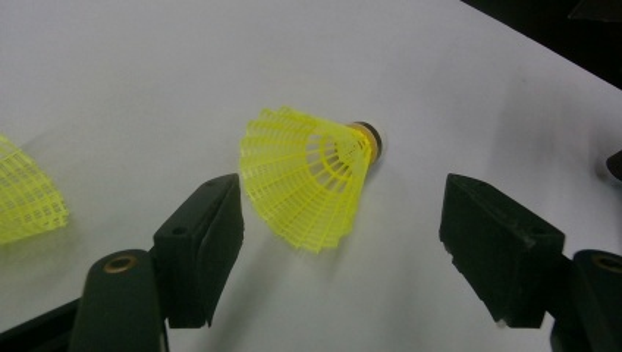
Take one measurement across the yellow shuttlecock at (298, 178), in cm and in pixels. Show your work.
True size ~ 5.9 cm
Endpoints: (277, 233), (321, 118)
Size in pixels = sqrt((321 - 277)**2 + (233 - 118)**2) = 123 px
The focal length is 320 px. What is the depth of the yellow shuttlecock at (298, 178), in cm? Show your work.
Depth = focal length * true size / size in pixels = 320 * 5.9 / 123 = 15.3 cm
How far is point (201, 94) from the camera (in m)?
0.193
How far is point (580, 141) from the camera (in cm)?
26.1
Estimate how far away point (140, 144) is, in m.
0.166
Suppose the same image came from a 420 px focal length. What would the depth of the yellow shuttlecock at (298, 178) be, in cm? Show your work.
Depth = focal length * true size / size in pixels = 420 * 5.9 / 123 = 20.1 cm
